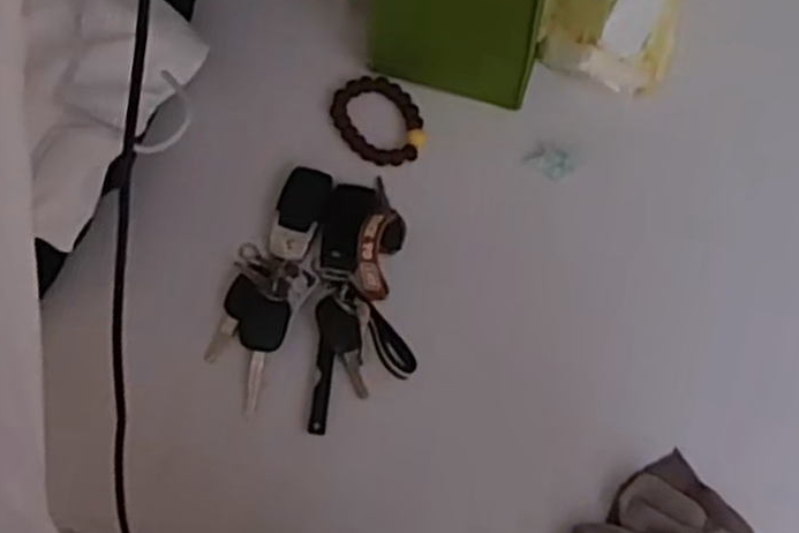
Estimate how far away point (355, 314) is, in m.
0.64
